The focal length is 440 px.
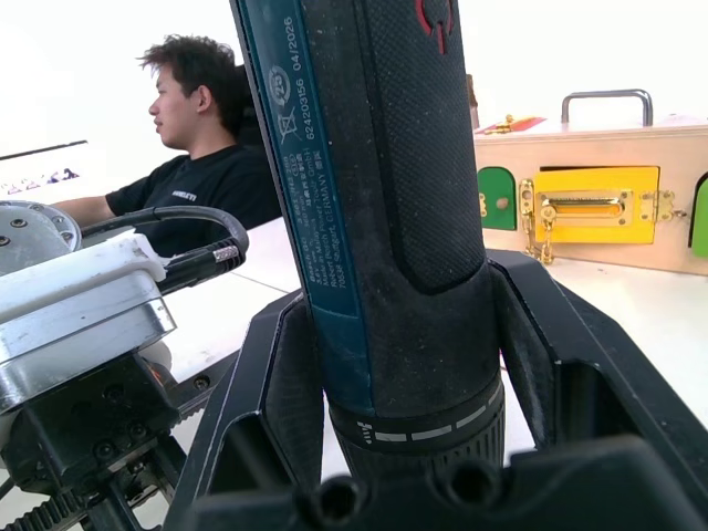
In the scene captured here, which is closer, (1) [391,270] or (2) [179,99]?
(1) [391,270]

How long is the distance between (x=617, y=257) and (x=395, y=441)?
0.358 meters

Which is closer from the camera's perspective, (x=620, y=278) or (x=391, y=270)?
(x=391, y=270)

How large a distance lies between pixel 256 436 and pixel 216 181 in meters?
0.948

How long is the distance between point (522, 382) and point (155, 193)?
3.886ft

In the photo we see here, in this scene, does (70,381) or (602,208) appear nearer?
(70,381)

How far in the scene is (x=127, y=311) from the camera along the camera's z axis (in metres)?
0.093

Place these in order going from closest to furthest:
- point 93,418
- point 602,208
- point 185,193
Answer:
point 93,418 → point 602,208 → point 185,193

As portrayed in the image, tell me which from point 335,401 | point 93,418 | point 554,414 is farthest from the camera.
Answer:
point 93,418

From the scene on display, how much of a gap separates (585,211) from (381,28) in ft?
1.164

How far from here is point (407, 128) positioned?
0.214ft

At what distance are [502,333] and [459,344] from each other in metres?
0.011

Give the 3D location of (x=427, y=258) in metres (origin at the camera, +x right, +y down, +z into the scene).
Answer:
(0.012, -0.001, 0.071)

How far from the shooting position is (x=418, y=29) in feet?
0.206

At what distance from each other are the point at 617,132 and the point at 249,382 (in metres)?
0.367

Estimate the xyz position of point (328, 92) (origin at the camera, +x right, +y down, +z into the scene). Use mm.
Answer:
(-4, -25, 63)

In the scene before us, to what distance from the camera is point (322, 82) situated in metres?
0.063

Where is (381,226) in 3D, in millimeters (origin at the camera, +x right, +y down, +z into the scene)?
(4, -6, 68)

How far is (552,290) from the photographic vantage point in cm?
7.2

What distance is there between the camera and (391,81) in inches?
2.48

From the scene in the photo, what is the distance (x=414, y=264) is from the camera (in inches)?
2.78

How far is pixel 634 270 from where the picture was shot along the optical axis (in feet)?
1.182

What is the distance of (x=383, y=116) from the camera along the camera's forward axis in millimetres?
64
